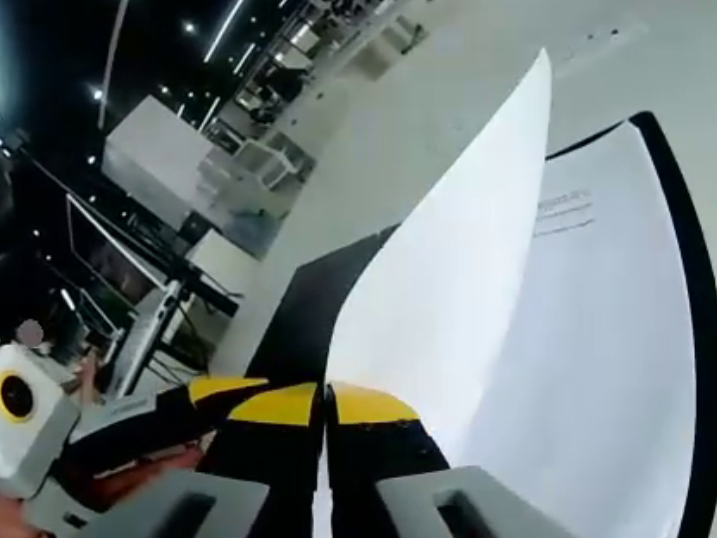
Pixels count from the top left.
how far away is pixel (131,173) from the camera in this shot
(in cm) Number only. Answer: 385
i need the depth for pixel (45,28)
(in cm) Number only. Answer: 165
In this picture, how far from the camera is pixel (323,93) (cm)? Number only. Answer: 242
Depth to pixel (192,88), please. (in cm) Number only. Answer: 441
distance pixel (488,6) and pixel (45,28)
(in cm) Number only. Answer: 336
